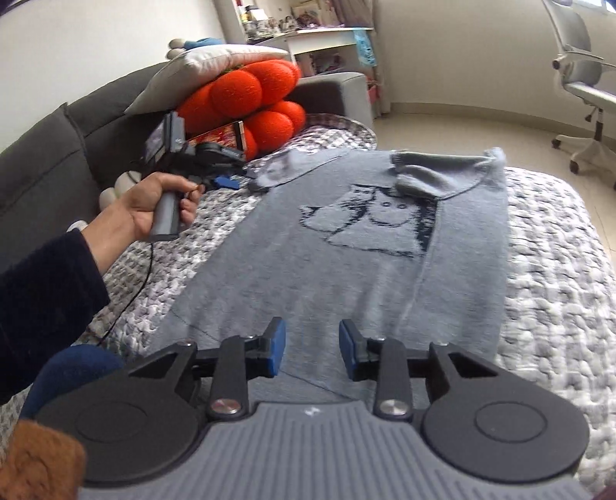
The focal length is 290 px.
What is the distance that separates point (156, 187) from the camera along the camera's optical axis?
314mm

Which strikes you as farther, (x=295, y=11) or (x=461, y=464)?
(x=295, y=11)

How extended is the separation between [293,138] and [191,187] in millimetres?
468

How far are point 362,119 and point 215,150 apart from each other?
605mm

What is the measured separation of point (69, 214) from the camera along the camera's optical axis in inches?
23.29

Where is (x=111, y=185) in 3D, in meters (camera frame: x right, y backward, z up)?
(-0.608, -0.708, 0.216)

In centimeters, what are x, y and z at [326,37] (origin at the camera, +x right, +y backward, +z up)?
(9.2, -121.9, 118.7)

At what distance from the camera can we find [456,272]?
0.251 m

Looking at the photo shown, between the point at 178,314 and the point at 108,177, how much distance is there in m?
0.681

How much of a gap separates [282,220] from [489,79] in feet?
6.719

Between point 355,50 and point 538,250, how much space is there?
180.4 centimetres

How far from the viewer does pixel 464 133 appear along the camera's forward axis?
4.930ft

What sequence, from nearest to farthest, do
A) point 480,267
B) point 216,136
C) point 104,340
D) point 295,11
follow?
1. point 480,267
2. point 104,340
3. point 216,136
4. point 295,11

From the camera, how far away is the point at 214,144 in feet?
1.224

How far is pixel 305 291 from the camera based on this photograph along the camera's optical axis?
287 millimetres

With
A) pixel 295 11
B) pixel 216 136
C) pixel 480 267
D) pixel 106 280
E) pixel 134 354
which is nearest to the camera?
pixel 480 267

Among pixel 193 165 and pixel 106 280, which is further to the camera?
pixel 106 280

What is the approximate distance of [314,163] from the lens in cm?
52.1

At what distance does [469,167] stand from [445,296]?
0.837 feet

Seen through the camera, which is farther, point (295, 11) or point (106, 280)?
point (295, 11)

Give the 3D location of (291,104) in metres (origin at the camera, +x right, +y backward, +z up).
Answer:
(-0.050, -0.712, 0.418)

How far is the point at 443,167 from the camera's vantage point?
15.51 inches

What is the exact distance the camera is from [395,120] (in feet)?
6.182
